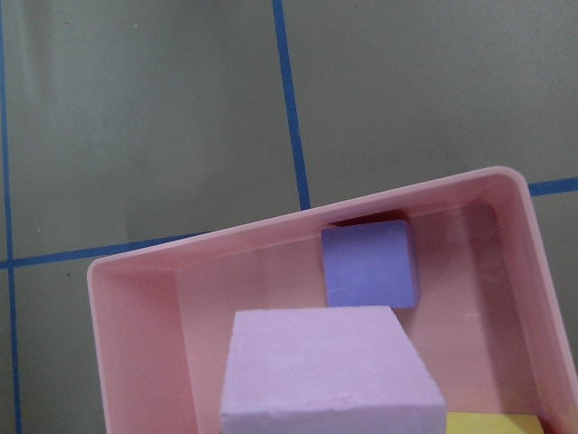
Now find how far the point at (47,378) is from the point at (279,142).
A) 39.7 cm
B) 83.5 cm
A) 39.7 cm

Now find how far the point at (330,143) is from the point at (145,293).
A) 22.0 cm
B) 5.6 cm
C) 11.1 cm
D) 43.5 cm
A) 22.0 cm

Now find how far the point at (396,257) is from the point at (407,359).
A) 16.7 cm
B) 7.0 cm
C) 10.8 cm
A) 16.7 cm

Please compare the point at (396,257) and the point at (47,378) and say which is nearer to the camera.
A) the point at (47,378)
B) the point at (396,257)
B) the point at (396,257)

